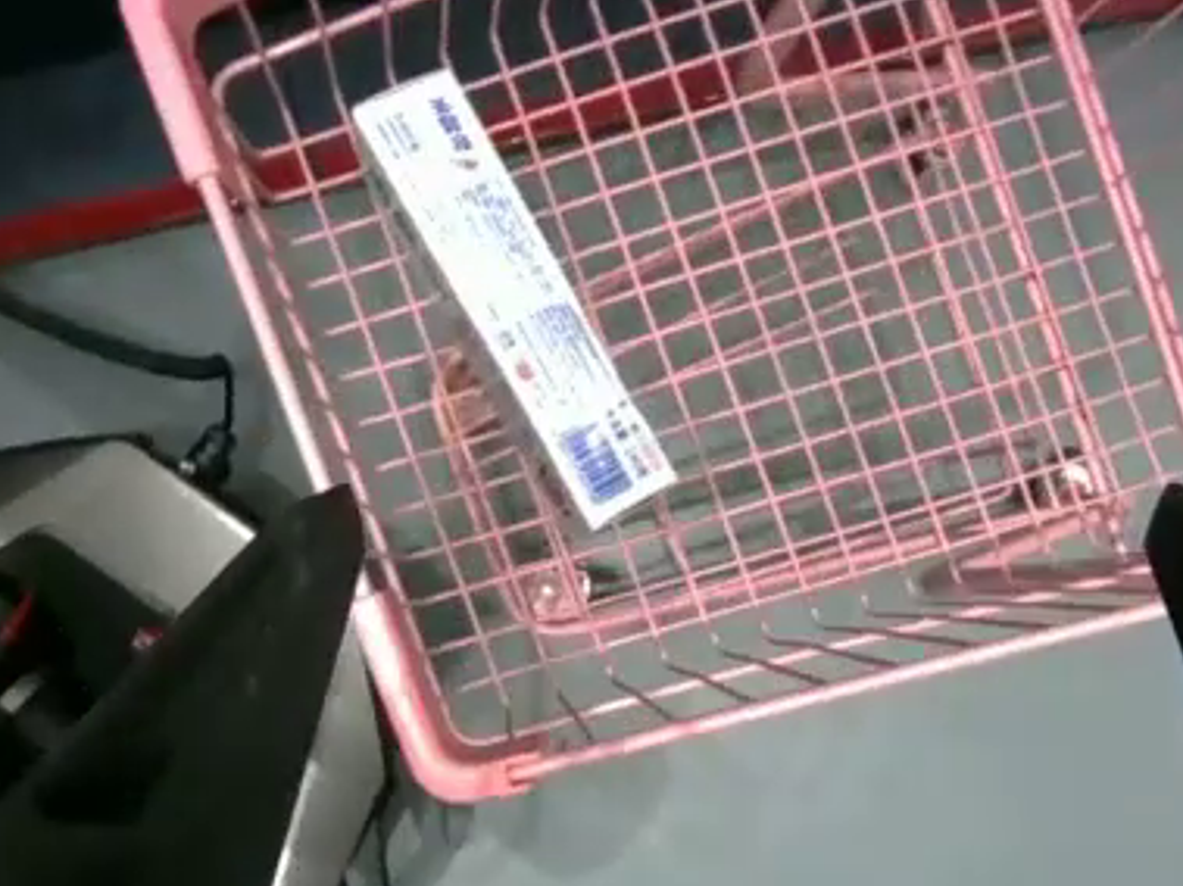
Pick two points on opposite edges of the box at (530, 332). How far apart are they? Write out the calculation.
Actual span ~ 19.7 cm
Opposite edges: (393, 88), (630, 509)
Apparent span = sqrt((630 - 393)**2 + (509 - 88)**2) = 483 px
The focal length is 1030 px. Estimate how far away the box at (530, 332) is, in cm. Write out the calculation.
Distance = focal length * actual span / apparent span = 1030 * 19.7 / 483 = 42.0 cm
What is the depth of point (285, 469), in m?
1.046
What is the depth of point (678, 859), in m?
1.073
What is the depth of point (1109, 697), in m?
1.090
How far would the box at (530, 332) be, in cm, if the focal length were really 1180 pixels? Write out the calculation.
Distance = focal length * actual span / apparent span = 1180 * 19.7 / 483 = 48.1 cm
